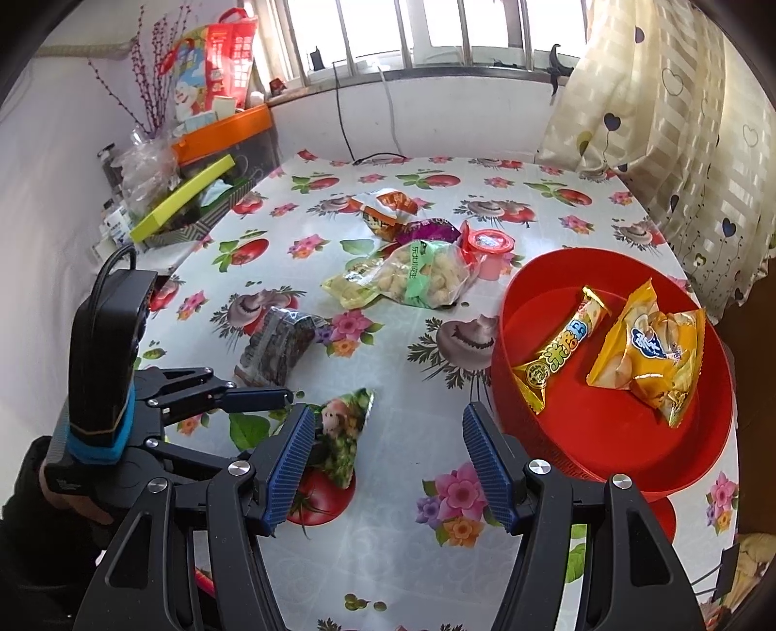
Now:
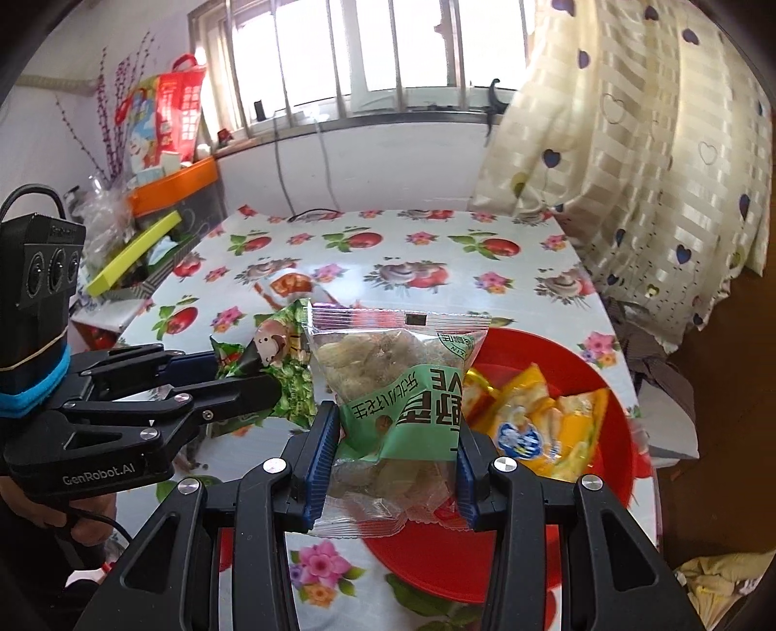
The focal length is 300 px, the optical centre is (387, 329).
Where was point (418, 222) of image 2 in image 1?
[491, 169]
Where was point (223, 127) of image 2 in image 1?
[275, 78]
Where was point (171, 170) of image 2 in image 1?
[225, 114]
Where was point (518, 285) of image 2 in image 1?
[598, 229]
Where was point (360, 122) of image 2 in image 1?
[426, 73]
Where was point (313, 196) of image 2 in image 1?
[376, 144]
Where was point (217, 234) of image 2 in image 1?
[277, 175]
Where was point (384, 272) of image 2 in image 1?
[472, 207]
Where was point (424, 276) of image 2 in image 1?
[513, 213]
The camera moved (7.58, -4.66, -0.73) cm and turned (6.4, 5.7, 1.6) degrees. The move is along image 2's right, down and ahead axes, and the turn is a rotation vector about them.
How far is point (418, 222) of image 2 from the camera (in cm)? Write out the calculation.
In image 1: (491, 169)
Lens distortion: too large to triangulate
Depth ≈ 52.1 cm
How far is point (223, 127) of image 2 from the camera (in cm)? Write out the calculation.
In image 1: (275, 78)
Lens distortion: too large to triangulate
Depth ≈ 59.6 cm
